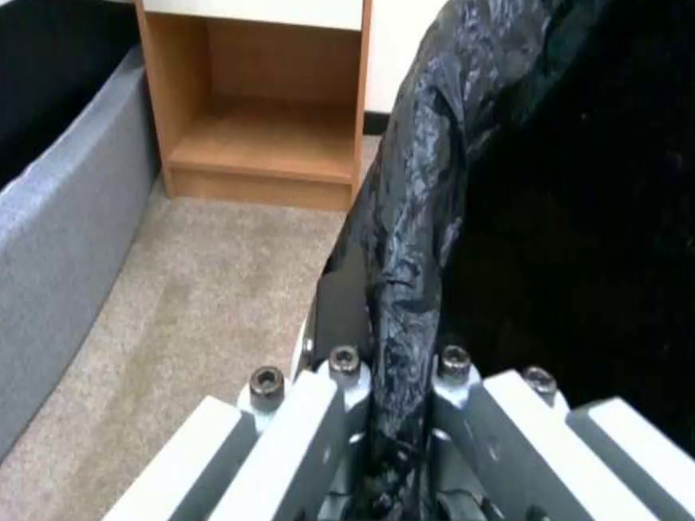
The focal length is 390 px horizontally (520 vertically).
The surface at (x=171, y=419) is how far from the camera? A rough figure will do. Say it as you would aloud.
Four hundred eighty-four millimetres.

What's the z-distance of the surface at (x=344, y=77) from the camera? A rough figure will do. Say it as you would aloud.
Nine hundred seventy-two millimetres.

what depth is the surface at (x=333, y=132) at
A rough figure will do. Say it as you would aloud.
Eight hundred eighty-three millimetres.

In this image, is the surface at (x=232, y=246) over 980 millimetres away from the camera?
No.

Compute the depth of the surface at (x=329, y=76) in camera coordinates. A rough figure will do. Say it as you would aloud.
Nine hundred seventy-one millimetres.

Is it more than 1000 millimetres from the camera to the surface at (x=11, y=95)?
No.

